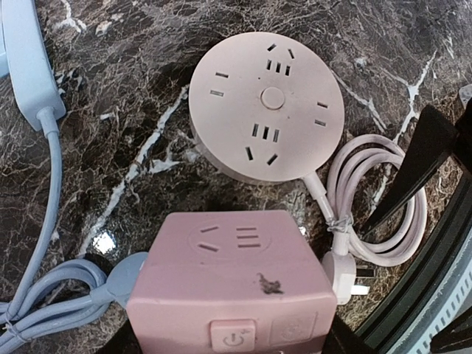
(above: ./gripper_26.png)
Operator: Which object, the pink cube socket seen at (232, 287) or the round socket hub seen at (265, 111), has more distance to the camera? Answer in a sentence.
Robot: The round socket hub is more distant.
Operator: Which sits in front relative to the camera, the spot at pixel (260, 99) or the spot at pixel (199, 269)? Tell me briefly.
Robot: Should be the spot at pixel (199, 269).
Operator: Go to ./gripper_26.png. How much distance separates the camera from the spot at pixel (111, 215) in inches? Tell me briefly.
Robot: 6.2 in or so.
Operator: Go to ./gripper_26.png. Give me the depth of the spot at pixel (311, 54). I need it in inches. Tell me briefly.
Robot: 6.0 in from the camera.
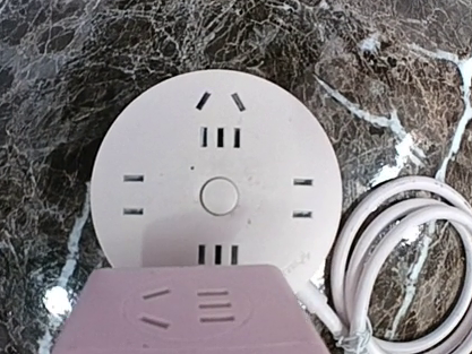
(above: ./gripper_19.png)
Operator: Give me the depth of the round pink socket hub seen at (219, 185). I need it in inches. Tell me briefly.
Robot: Approximately 5.8 in.
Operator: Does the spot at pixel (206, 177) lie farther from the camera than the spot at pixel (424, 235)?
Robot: nope
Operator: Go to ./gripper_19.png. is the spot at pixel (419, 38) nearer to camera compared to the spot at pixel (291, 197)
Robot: nope
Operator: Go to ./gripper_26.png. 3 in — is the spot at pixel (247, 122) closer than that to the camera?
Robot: nope
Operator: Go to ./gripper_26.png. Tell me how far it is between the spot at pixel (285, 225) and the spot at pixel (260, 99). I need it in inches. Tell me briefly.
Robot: Somewhere around 3.1 in.
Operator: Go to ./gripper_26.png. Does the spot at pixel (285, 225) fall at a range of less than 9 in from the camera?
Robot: yep
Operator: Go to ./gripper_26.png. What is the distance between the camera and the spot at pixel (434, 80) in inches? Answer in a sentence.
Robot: I'd estimate 8.0 in.
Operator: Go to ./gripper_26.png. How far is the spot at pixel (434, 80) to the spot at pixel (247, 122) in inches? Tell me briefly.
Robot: roughly 9.4 in
